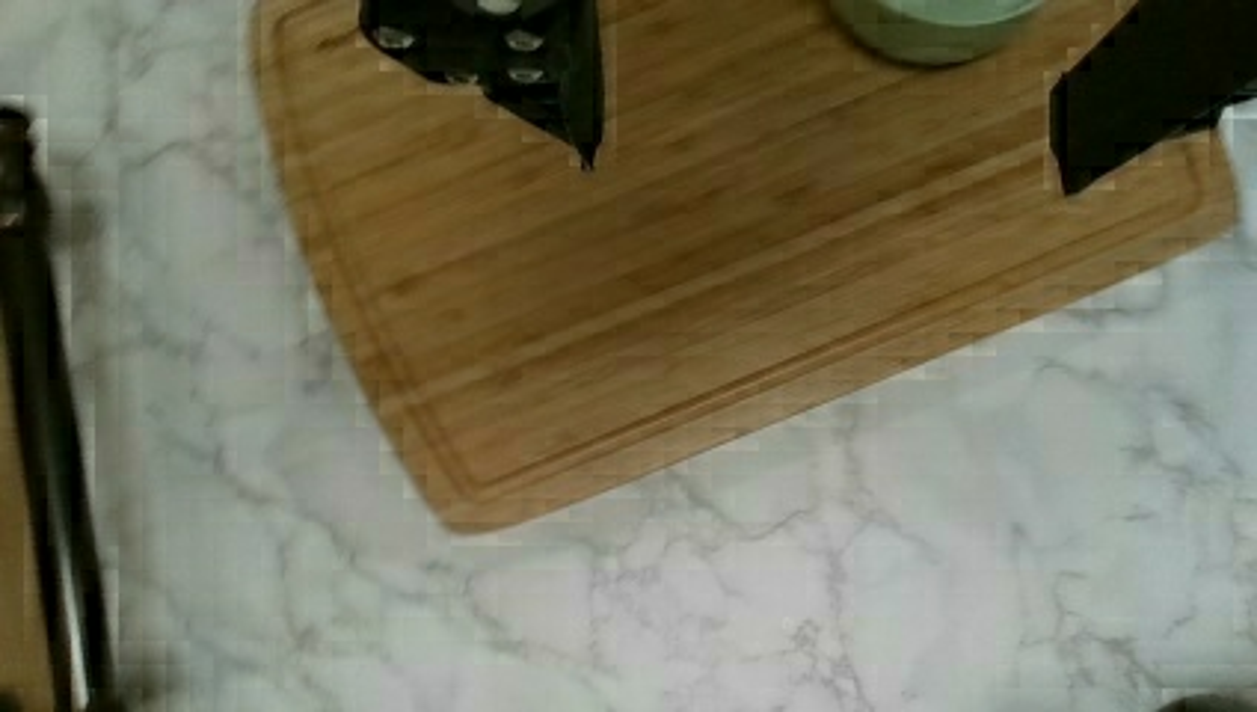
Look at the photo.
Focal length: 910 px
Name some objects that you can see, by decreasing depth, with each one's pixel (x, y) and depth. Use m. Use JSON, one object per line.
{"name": "wooden cutting board", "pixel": [778, 218], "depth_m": 0.428}
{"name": "wooden cutting board", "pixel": [25, 666], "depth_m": 0.388}

